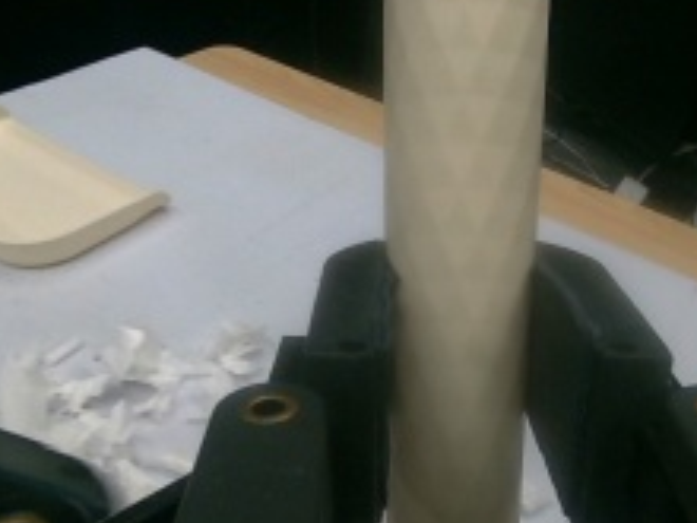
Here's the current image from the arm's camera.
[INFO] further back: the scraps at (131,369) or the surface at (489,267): The scraps at (131,369)
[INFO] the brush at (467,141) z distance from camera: 8.7 cm
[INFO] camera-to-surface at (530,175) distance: 9.0 cm
